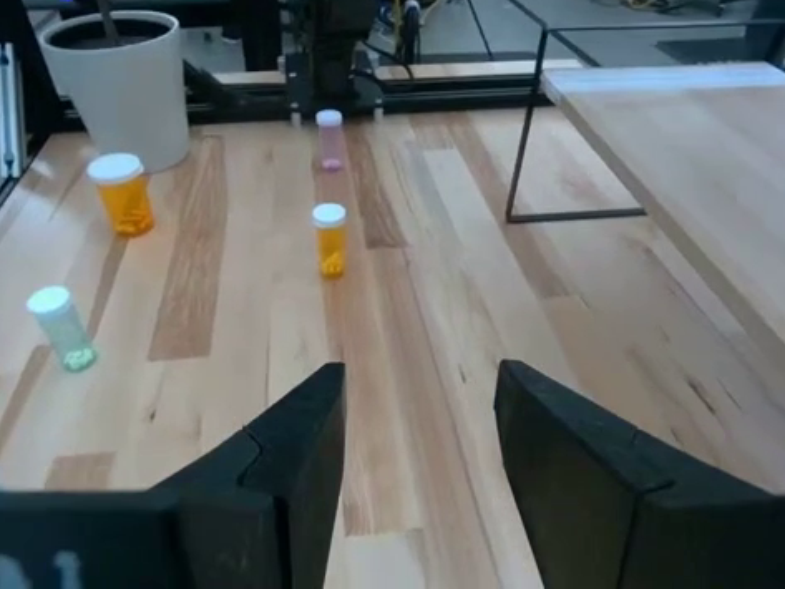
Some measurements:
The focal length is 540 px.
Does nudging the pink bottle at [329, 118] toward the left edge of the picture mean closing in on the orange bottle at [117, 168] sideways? yes
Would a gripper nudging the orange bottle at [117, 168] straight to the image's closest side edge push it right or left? left
